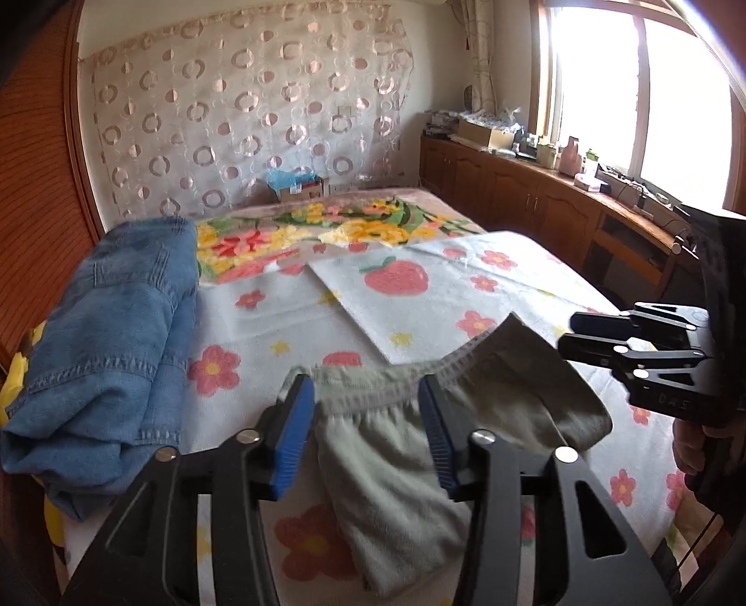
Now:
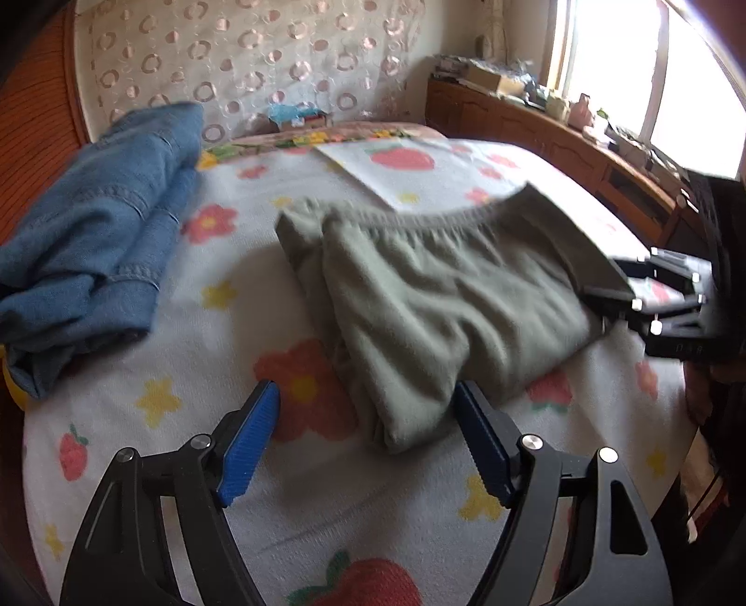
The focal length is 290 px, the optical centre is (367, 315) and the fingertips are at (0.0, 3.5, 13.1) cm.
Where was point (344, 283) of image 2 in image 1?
[335, 483]
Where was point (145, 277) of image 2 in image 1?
[165, 440]
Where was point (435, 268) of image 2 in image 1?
[415, 442]
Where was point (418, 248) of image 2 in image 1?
[399, 422]
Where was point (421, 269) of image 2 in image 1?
[401, 448]
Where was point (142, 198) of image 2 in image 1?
[148, 363]
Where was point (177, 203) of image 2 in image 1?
[181, 348]
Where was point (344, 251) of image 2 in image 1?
[331, 453]
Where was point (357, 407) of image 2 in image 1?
[356, 563]
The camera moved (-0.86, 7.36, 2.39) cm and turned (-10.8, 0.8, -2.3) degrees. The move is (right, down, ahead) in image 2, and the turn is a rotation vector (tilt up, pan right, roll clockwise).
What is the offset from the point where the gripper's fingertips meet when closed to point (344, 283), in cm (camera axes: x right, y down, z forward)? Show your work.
In image 1: (335, 483)
Lens distortion: too large to triangulate
Depth by eye ≈ 12.3 cm
Right of the camera = (x − centre x) × depth ÷ focal length = (344 − 367) × 12.3 ÷ 290 = -1.0 cm
Down from the camera = (y − centre y) × depth ÷ focal length = (283 − 315) × 12.3 ÷ 290 = -1.4 cm
Offset = (right, down, depth) − fingertips = (-1.0, -1.4, 12.3) − (0.0, 3.5, 13.1) = (-1.0, -4.9, -0.8) cm
Between the fingers? no
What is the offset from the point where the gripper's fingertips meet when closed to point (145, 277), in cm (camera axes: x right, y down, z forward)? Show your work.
In image 1: (165, 440)
Lens distortion: too large to triangulate
Depth by eye ≈ 13.6 cm
Right of the camera ≈ -13.4 cm
Down from the camera ≈ -2.3 cm
Offset = (right, down, depth) − fingertips = (-13.4, -2.3, 13.6) − (0.0, 3.5, 13.1) = (-13.4, -5.8, 0.5) cm
Between the fingers? no
